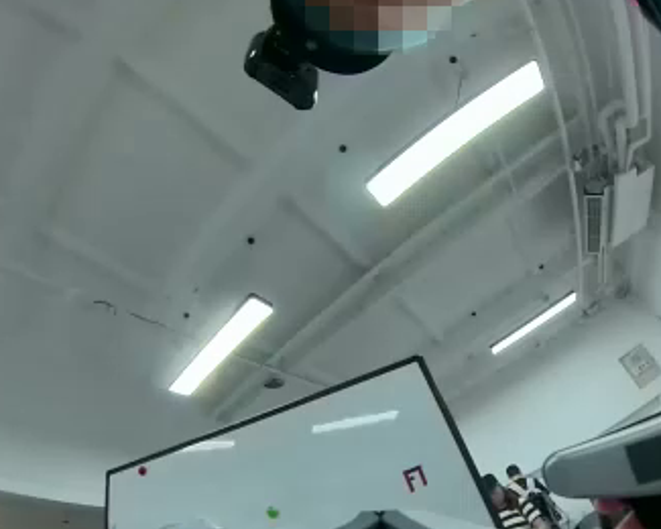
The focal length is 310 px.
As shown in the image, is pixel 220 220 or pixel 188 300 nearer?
pixel 220 220

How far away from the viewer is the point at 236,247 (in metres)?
2.71

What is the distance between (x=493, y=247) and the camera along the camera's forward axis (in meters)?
2.98

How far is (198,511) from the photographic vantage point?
65.6 centimetres

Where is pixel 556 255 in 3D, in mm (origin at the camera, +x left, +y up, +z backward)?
(-2689, 250, -3208)

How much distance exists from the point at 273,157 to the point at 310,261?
0.99m

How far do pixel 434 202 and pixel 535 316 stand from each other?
1.80 m

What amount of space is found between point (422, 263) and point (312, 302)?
1.20 m

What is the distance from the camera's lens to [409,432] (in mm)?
678

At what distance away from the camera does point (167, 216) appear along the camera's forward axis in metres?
2.45

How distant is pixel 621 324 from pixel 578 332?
0.66 meters

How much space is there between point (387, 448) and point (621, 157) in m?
2.92

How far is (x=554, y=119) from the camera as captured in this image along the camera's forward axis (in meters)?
2.25

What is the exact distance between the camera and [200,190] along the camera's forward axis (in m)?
2.40

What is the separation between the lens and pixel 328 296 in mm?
3203

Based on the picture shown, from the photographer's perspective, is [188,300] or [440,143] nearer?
[440,143]

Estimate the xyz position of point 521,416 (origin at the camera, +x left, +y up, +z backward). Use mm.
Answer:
(-2629, -1967, -3340)

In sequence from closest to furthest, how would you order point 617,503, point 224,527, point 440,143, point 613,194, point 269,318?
point 617,503 < point 224,527 < point 440,143 < point 613,194 < point 269,318

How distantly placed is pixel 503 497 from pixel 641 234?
336.8 cm

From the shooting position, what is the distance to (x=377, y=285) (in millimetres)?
2925

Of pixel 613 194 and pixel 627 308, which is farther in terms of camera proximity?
pixel 627 308

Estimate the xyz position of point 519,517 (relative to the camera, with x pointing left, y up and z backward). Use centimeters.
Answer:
(-155.6, -201.3, -165.1)

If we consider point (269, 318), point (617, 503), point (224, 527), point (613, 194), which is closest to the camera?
point (617, 503)
